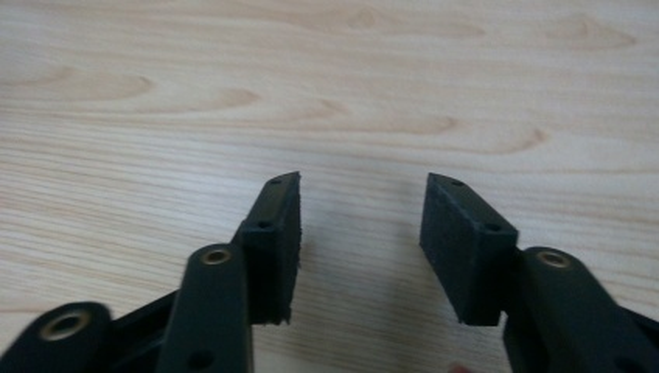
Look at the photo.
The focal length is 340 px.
is the table at pixel x=327, y=86 further away than 7 centimeters from cam
Write 1 for yes and 0 for no. -> 1
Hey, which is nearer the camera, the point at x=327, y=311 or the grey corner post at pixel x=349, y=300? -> Not found
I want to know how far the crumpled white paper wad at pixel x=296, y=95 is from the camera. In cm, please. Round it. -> Not in view
